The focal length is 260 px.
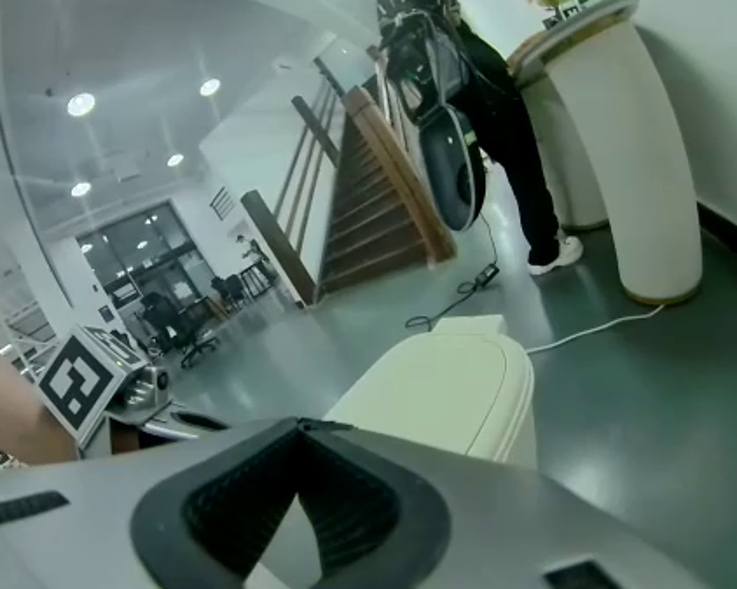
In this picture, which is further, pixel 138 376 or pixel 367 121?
pixel 367 121

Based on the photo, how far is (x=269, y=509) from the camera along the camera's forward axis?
0.077 metres

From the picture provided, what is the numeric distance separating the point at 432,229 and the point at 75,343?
1899 millimetres

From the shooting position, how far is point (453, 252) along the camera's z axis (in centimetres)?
188.1

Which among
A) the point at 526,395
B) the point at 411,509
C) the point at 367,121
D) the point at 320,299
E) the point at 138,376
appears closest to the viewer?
the point at 411,509

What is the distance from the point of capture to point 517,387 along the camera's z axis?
0.260 metres

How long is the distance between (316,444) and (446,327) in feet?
1.176

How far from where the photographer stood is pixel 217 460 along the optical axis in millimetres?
64

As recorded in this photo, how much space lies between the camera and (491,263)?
1493 mm

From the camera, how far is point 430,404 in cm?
28.9

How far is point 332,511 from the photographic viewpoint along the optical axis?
0.263 feet

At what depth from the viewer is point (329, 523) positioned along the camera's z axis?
7.9cm

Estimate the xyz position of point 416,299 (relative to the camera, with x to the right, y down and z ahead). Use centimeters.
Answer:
(28.7, 3.1, 161.4)

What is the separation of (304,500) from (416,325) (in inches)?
51.08

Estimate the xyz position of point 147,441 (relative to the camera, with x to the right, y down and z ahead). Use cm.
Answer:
(-15.5, 11.3, 13.5)

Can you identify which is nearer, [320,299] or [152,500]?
[152,500]

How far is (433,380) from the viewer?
32.3cm

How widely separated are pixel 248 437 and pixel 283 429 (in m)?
0.016

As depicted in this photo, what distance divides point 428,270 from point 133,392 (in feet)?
6.198

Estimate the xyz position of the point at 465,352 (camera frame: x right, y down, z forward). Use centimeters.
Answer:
(12.5, 7.2, 33.9)

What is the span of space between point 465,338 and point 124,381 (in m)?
0.379

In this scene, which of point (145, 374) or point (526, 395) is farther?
point (526, 395)

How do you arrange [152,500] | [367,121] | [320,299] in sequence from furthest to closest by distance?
1. [320,299]
2. [367,121]
3. [152,500]
